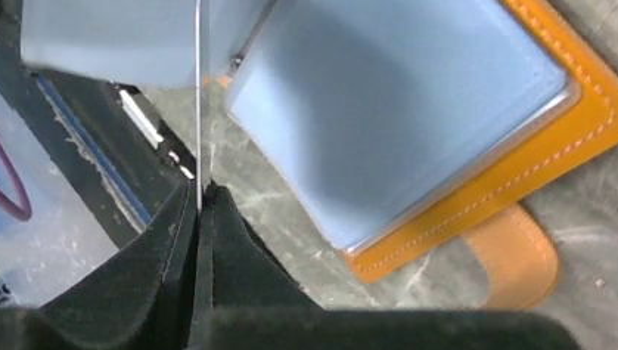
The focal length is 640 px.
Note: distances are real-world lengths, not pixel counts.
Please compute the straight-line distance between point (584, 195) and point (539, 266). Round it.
~0.02 m.
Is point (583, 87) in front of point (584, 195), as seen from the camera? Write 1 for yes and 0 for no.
1
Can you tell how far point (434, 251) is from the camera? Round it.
~0.19 m.
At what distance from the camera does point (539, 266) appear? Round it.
~0.16 m.
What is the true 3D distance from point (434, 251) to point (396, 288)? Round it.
~0.03 m.
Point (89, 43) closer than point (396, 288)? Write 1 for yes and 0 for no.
1
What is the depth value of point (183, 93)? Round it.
~0.24 m.
